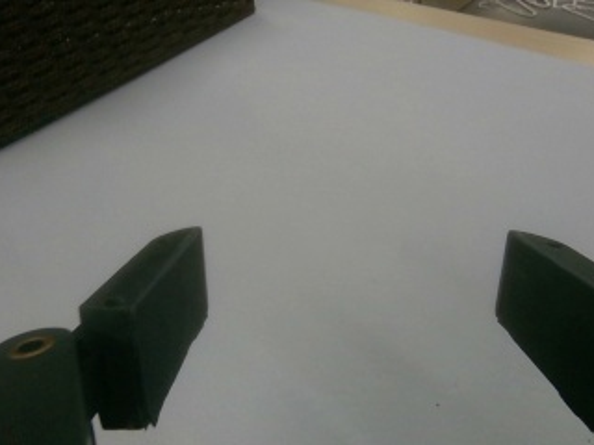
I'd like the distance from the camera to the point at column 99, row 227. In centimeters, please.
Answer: 28.8 cm
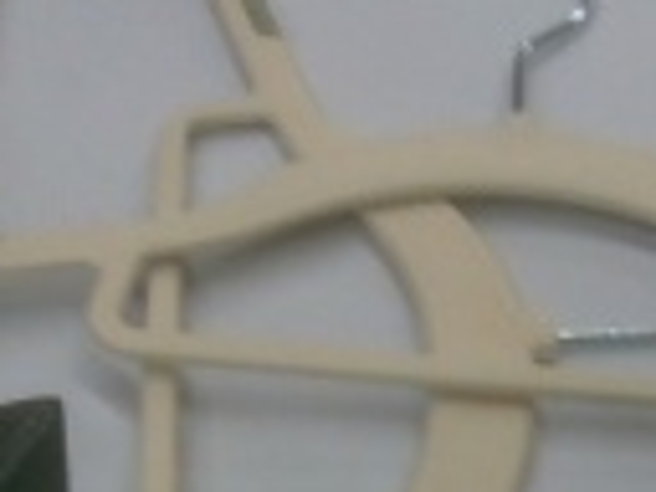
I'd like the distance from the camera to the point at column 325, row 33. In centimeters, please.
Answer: 28.2 cm
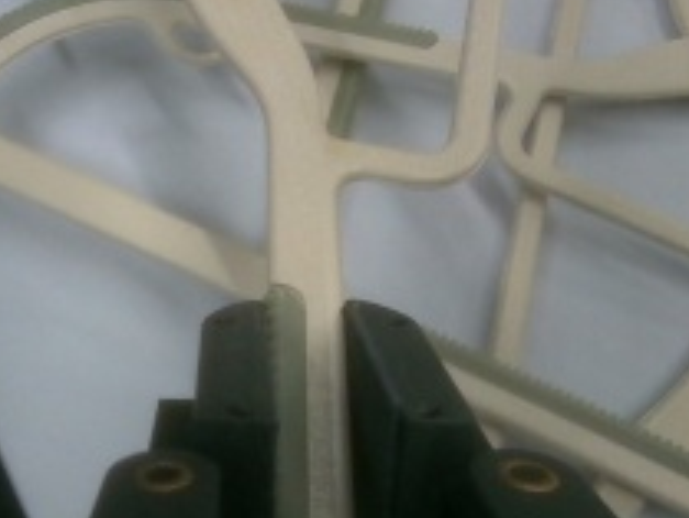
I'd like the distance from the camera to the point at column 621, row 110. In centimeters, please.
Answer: 19.9 cm
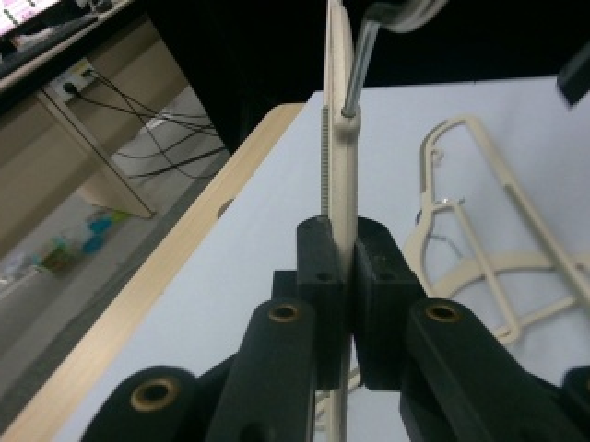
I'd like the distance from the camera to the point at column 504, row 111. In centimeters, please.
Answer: 45.1 cm
